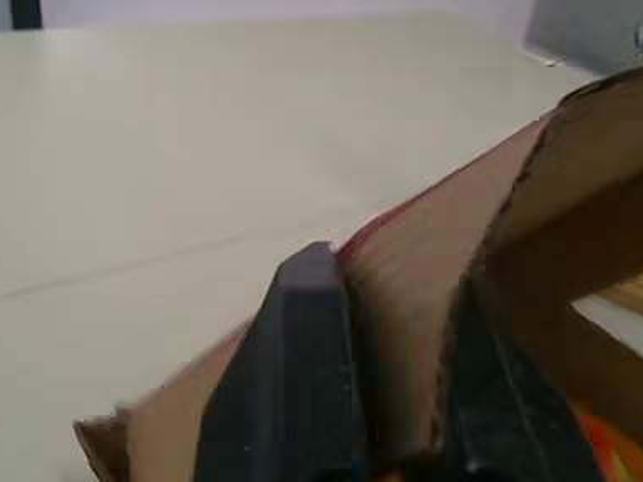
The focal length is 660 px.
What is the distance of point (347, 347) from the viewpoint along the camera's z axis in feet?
0.225

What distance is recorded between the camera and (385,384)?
0.069m

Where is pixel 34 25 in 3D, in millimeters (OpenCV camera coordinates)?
(-319, -239, 711)

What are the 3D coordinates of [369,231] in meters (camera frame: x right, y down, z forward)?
(0.006, -0.001, 0.087)

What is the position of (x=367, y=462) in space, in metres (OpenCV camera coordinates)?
(0.004, 0.020, 0.062)

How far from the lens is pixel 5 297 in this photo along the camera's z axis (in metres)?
0.302

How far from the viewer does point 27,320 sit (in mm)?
291

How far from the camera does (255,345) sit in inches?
2.77

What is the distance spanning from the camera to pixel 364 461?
0.203 feet

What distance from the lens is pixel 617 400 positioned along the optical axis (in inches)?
10.65

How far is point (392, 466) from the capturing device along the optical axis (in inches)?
2.60

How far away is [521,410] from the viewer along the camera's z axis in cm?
6.6
